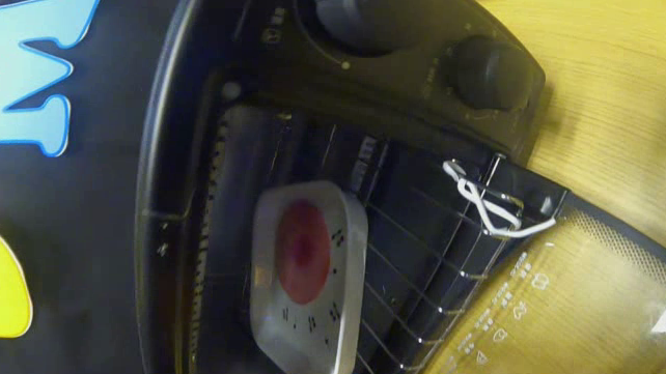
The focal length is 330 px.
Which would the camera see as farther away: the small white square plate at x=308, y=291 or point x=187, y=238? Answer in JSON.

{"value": "small white square plate at x=308, y=291"}

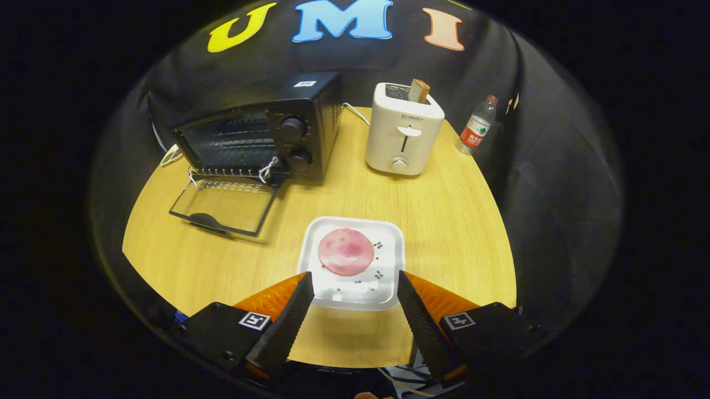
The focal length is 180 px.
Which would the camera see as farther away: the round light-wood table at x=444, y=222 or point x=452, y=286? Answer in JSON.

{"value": "round light-wood table at x=444, y=222"}

